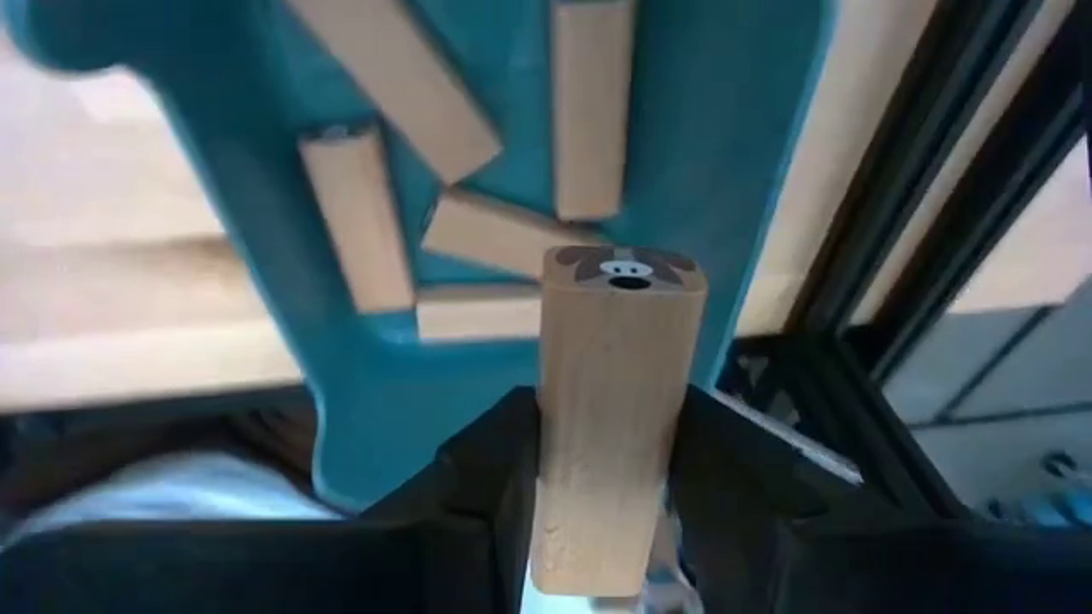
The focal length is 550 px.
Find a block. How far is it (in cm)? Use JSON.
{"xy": [623, 295], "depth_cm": 8.0}
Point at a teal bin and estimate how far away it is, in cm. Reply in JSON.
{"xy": [251, 86], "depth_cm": 15.5}
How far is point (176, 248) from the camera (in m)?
0.211
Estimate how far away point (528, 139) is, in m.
0.197
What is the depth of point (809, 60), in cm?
11.2
